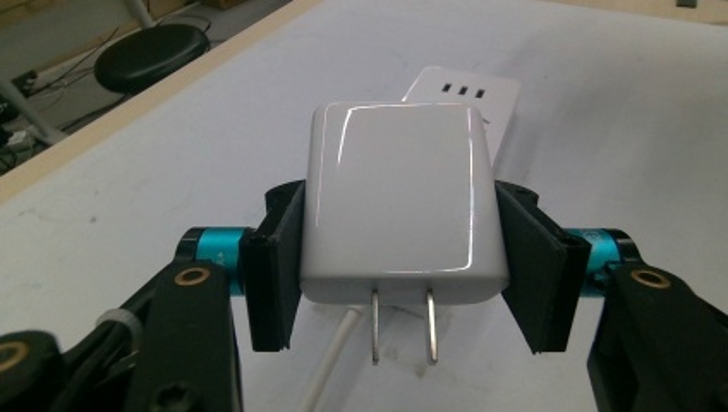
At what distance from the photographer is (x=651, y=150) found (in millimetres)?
287

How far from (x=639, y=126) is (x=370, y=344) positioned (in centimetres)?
28.2

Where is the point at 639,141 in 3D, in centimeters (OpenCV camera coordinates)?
(21.8, -5.1, 29.3)

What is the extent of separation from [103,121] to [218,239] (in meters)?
0.416

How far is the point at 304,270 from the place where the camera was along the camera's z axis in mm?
91

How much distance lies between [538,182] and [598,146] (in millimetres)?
67

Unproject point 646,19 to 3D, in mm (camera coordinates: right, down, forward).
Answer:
(317, -209, 415)

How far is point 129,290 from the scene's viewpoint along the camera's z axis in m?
0.247

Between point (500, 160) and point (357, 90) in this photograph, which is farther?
point (357, 90)

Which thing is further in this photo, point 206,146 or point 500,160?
point 206,146

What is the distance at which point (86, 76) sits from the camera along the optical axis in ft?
6.387

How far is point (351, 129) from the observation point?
112 millimetres

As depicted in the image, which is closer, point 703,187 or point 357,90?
point 703,187

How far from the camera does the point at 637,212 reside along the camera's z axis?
251 millimetres

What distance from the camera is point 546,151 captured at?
0.969 feet

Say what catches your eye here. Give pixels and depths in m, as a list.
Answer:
- white plug block (399,206): 0.096 m

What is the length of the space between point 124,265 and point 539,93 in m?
0.373

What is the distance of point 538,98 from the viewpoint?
1.118 ft
